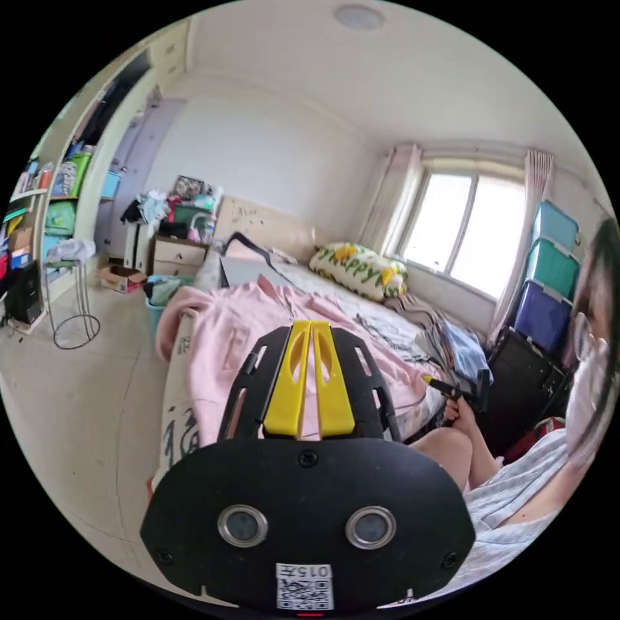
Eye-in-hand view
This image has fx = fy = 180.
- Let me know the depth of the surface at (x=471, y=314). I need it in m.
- Approx. 1.284 meters.
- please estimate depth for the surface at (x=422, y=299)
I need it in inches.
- Approx. 66.2 inches.
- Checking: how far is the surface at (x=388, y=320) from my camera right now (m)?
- Approx. 1.179 meters.
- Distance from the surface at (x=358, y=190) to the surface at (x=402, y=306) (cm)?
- Approx. 200.1 centimeters.
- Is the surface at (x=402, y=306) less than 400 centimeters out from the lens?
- Yes.
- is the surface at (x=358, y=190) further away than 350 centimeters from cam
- No.
